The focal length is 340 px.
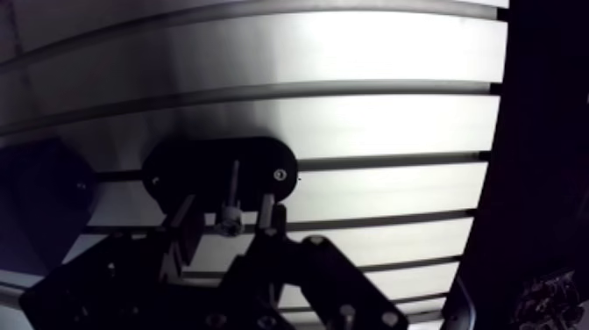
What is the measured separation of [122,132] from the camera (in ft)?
0.667

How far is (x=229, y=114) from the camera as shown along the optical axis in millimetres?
198

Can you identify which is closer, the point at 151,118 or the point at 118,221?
the point at 151,118

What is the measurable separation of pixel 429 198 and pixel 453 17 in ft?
0.417

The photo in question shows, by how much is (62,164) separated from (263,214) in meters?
0.164

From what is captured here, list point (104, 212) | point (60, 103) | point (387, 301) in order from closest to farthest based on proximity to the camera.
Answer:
point (387, 301) → point (60, 103) → point (104, 212)

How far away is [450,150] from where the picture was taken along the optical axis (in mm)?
209

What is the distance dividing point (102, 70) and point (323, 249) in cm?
17.1

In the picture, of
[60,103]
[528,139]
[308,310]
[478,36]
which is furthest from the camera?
[528,139]

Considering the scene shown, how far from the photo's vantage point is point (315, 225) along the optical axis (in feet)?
0.804

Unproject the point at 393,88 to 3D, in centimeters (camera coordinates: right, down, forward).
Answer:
(6.3, -5.3, 19.5)

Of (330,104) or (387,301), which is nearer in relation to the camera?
(387,301)

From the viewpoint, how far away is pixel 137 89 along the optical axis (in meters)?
0.188

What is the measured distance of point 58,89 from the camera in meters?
0.185

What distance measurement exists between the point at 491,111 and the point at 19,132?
35.1cm

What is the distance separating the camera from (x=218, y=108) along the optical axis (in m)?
0.196

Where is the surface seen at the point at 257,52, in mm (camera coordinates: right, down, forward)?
(-19, -68, 179)

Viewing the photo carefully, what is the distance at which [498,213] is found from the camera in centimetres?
143.3

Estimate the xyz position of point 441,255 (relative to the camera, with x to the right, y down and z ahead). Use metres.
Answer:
(0.127, 0.069, 0.257)

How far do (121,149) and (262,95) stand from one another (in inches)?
4.12

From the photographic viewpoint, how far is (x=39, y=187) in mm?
179

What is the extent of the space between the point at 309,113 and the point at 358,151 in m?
0.040

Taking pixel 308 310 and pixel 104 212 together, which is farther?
pixel 308 310
